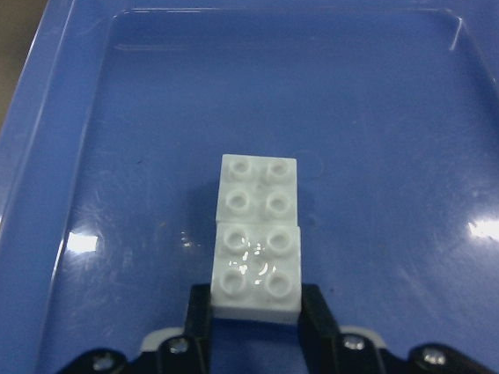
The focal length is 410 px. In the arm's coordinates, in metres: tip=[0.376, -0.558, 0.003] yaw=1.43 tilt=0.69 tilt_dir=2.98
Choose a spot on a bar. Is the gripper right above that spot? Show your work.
Bar: at (258, 232)
Where the gripper would land: (255, 312)
Gap right in the image: about 0.001 m
Gap up in the image: about 0.023 m
Image right, in the arm's axes = (cos(yaw), sin(yaw)) = (cos(1.43), sin(1.43)) = (0.140, 0.990)
Image up, in the arm's axes = (-sin(yaw), cos(yaw)) = (-0.990, 0.140)
Move = gap right * image right + gap up * image up = 0.001 * (0.140, 0.990) + 0.023 * (-0.990, 0.140) = (-0.023, 0.004) m
Target = tip + move = (0.376, -0.558) + (-0.023, 0.004) = (0.353, -0.554) m
Length of the move = sqrt((-0.023)^2 + 0.004^2) = 0.023 m
Lined up (within 0.02 m)? 0.023 >= 0.02, so no
